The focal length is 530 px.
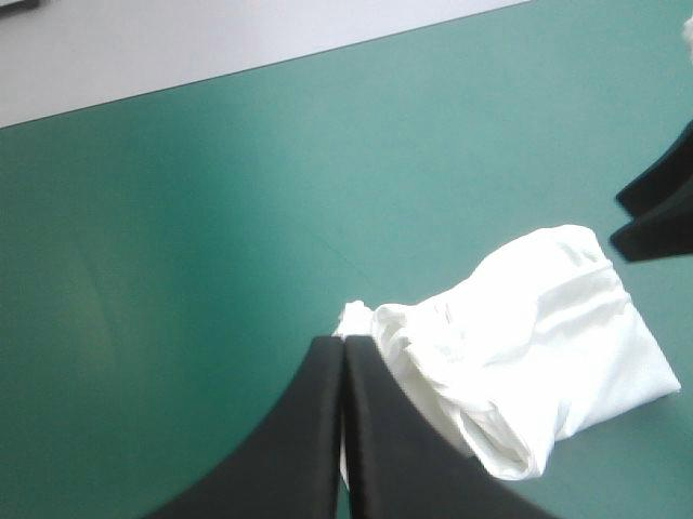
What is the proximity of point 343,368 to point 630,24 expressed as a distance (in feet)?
2.28

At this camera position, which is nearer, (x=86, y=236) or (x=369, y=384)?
(x=369, y=384)

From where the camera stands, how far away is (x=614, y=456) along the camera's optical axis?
0.42 m

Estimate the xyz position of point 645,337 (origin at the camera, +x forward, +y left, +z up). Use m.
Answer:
(0.457, -0.256, -0.089)

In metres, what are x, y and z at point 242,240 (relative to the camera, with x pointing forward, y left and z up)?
(0.525, 0.098, -0.007)

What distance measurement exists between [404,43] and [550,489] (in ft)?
1.60

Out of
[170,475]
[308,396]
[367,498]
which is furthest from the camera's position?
[170,475]

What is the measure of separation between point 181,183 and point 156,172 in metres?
0.03

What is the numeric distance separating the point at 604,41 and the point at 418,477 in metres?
0.68

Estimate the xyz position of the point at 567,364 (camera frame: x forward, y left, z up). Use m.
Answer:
(0.441, -0.184, -0.108)

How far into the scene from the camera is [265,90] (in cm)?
61.6

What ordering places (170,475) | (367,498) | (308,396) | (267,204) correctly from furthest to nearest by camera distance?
1. (267,204)
2. (170,475)
3. (308,396)
4. (367,498)

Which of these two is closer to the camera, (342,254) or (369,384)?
(369,384)

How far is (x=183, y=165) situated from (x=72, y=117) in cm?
15.2

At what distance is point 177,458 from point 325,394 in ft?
1.31

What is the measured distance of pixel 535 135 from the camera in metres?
0.57

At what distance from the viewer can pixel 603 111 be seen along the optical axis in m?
0.58

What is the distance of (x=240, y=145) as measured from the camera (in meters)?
0.58

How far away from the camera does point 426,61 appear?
62.6 centimetres

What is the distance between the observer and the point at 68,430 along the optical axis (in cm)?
44.7

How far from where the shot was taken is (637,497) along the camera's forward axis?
40.5cm

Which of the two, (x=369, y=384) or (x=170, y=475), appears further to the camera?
(x=170, y=475)

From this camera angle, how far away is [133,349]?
0.48 m
